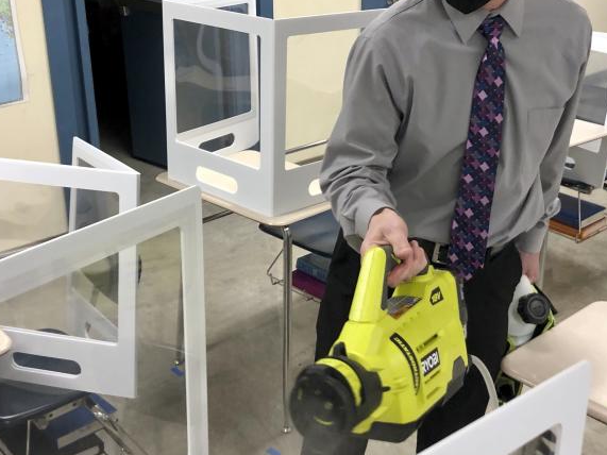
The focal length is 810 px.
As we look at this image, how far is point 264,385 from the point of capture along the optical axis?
2692 millimetres

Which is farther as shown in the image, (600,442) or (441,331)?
(600,442)

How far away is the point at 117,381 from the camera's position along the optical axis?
1554 mm

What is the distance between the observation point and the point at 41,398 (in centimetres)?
183

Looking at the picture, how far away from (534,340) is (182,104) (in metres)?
1.43

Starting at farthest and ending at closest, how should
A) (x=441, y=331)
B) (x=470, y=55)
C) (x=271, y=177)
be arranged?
(x=271, y=177)
(x=470, y=55)
(x=441, y=331)

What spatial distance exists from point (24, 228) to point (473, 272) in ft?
5.47

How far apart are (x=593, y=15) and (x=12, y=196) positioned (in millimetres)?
4833

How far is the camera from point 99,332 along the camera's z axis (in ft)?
5.35

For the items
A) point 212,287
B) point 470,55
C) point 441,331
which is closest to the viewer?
point 441,331

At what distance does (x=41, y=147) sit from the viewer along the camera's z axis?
3425 mm

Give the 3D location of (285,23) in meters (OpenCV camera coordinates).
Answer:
(-0.05, -0.54, 2.10)

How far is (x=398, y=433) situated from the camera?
1.12m

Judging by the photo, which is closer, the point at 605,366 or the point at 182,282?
the point at 182,282

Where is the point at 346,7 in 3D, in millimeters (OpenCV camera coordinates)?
(229, -1181, 4267)

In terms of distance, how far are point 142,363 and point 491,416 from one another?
0.90 metres

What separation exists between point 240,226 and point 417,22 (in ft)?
8.13

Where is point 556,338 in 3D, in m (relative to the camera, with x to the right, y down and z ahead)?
(0.51, 0.22, 1.63)

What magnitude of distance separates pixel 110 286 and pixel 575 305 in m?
2.13

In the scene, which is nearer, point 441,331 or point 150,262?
point 441,331

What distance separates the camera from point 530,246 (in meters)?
1.69

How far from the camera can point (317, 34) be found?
2371 mm

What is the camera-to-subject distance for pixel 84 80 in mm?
3461
